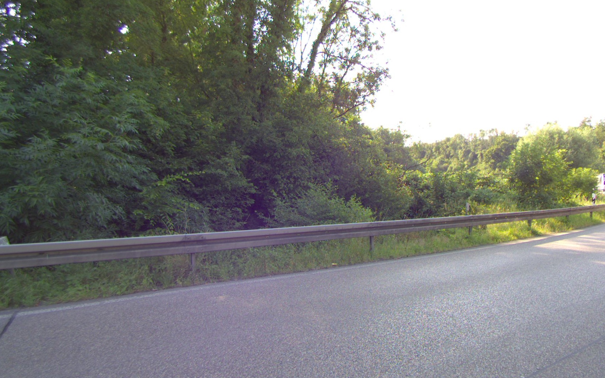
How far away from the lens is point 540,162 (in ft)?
59.2

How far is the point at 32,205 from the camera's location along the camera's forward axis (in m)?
5.38

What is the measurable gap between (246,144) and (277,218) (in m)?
5.84

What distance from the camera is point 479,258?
24.1 ft

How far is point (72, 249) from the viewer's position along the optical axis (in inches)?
199

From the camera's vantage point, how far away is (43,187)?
5536mm

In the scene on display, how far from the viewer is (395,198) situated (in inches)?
769

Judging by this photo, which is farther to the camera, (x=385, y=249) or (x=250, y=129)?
(x=250, y=129)

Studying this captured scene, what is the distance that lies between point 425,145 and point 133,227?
21.2m

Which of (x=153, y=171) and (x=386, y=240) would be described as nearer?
(x=386, y=240)

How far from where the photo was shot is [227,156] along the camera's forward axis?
41.9 ft

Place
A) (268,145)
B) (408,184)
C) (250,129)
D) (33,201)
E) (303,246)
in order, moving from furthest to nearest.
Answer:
(408,184)
(268,145)
(250,129)
(303,246)
(33,201)

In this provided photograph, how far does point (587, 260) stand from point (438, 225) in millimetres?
3200

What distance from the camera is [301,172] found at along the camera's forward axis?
1462 centimetres

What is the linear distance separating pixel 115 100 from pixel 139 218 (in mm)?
2695

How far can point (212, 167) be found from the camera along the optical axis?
38.2 ft

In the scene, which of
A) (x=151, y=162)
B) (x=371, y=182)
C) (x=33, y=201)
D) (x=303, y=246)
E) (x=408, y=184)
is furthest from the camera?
(x=408, y=184)

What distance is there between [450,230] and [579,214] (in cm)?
1135

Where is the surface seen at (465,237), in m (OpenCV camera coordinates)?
(4.68, 1.34, 9.78)

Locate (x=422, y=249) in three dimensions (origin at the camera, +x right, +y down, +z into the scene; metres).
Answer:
(2.92, 1.41, 8.32)

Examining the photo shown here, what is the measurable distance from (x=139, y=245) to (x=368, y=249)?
468 cm

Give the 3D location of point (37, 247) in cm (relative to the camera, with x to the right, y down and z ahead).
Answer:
(-355, 75, 484)

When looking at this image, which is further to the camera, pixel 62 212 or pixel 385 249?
pixel 385 249
